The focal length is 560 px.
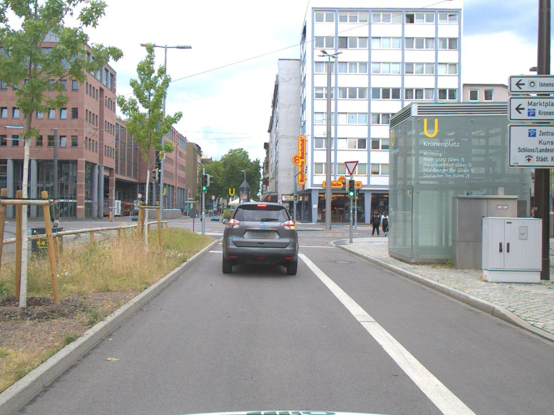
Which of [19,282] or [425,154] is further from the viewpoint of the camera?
[425,154]

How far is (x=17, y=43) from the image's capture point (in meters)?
6.75

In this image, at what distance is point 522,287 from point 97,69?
889 cm

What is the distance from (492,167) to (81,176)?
5755 centimetres

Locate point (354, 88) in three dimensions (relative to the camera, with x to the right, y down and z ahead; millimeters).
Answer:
(9001, -13224, 65312)

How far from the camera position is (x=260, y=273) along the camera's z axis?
13.9 meters

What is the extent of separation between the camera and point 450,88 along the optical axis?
65658 millimetres

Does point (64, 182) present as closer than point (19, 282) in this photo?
No

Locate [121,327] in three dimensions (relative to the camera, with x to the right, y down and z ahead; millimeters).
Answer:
(-1985, 1458, 7074)

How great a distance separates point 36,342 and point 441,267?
1182 cm

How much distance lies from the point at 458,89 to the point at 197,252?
5470cm

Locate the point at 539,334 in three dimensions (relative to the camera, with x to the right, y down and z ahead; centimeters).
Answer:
(345, 159, 746)

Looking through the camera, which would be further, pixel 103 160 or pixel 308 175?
pixel 103 160

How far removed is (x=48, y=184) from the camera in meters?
69.4

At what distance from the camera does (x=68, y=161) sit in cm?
6577

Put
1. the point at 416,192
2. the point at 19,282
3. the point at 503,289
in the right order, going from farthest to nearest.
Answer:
1. the point at 416,192
2. the point at 503,289
3. the point at 19,282

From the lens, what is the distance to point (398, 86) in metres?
65.5

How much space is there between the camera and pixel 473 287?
1096 centimetres

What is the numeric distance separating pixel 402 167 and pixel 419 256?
278 centimetres

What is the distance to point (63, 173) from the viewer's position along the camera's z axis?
222ft

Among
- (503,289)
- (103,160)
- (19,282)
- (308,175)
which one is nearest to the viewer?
(19,282)

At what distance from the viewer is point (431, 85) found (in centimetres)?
6555

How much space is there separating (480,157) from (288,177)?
6351cm
